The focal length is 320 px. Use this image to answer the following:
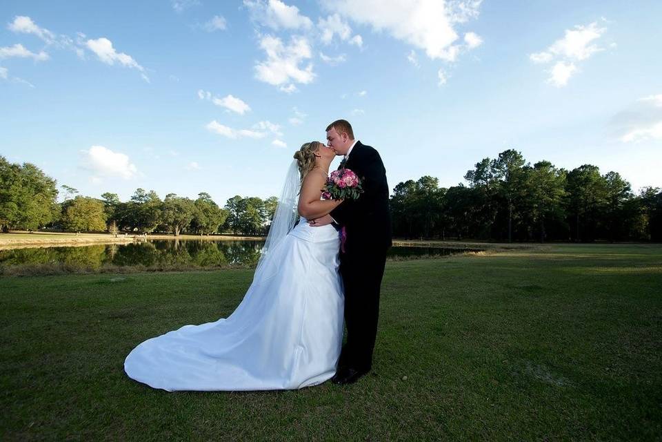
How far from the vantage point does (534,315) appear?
19.6ft

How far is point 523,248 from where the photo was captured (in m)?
38.5

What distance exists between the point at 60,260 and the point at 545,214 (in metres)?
66.3

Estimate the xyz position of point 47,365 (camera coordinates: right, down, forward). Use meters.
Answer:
(-3.17, 1.62, 3.59)

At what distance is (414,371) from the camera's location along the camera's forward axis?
3613 millimetres

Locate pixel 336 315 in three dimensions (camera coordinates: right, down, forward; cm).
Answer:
(7, 108, 368)

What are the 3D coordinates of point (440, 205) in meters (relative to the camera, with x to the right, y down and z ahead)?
(25.41, -3.58, 74.19)

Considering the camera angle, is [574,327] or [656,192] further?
[656,192]

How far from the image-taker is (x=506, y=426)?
2.59 metres

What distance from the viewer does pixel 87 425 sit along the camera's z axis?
2.56 metres

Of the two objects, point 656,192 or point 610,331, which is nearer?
point 610,331

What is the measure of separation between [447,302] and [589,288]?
4.58 metres

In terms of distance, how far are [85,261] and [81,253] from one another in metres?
9.70

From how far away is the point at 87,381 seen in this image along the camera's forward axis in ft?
10.8

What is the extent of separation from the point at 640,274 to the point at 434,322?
10.2 meters

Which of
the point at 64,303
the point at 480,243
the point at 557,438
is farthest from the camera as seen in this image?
the point at 480,243

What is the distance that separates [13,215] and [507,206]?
87.5 meters

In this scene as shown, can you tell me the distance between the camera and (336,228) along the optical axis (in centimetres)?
386

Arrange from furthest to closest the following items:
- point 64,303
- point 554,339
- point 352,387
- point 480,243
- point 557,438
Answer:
1. point 480,243
2. point 64,303
3. point 554,339
4. point 352,387
5. point 557,438

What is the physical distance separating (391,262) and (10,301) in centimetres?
1648

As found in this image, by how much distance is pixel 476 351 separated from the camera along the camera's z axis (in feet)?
13.8

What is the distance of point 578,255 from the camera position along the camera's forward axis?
2245cm

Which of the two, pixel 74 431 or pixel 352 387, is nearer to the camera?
pixel 74 431
